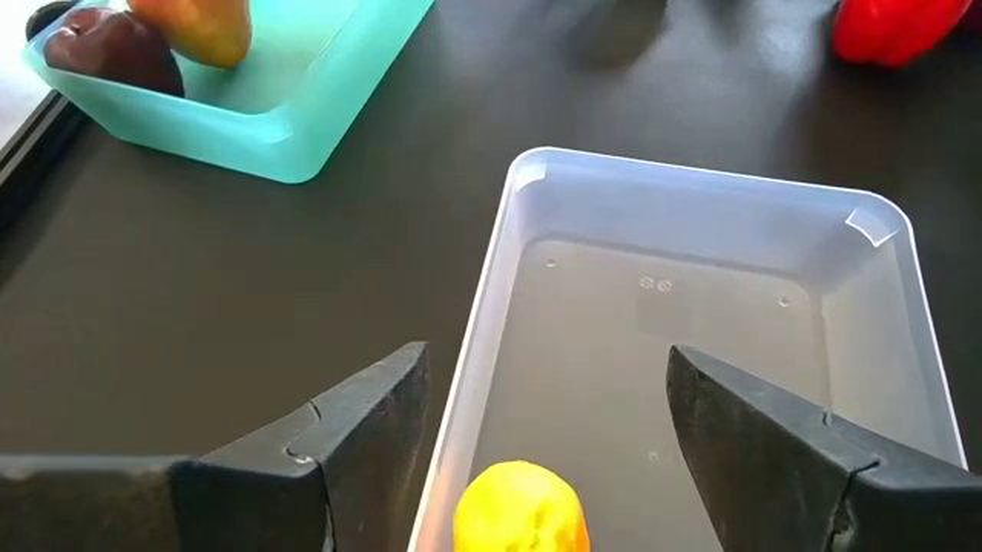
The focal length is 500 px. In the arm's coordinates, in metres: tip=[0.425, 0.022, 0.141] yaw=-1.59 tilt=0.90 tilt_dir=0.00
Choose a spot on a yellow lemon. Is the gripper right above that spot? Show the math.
Yellow lemon: pixel (522, 514)
Where the gripper would land: (529, 467)
Error right in the image ≈ -0.003 m
Error up in the image ≈ -0.019 m
Image right, in the arm's axes = (cos(yaw), sin(yaw)) = (cos(-1.59), sin(-1.59)) = (-0.019, -1.000)
Image up, in the arm's axes = (-sin(yaw), cos(yaw)) = (1.000, -0.019)
Move = error right × image right + error up × image up = -0.003 × (-0.019, -1.000) + (-0.019) × (1.000, -0.019) = (-0.019, 0.003) m
Target = tip + move = (0.425, 0.022) + (-0.019, 0.003) = (0.406, 0.025) m
Distance to move = √((-0.019)² + 0.003²) = 0.019 m
Lined up (within 0.02 m)? 0.019 < 0.02, so yes
